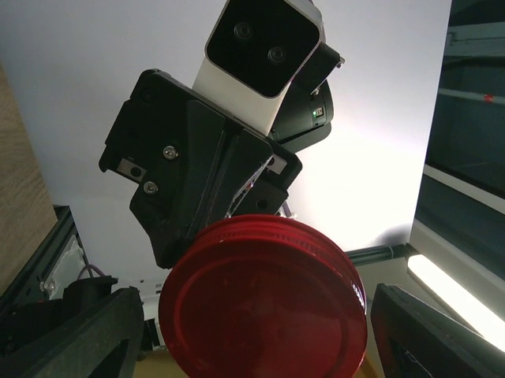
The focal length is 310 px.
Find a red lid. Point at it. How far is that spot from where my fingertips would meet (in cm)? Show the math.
Where the fingertips would meet: at (257, 304), depth ≈ 9.5 cm
Red lid: at (262, 299), depth ≈ 8.6 cm
Ahead = object depth - fingertip depth = 8.6 - 9.5 = -0.9 cm
Right of the fingertips ≈ 0.1 cm
Down from the fingertips ≈ -0.5 cm
Straight-line distance = √(ahead² + right² + down²) = √((-0.9)² + 0.1² + (-0.5)²) = 1.0 cm
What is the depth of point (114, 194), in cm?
72.0
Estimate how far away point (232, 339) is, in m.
0.090
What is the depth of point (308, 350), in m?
0.088
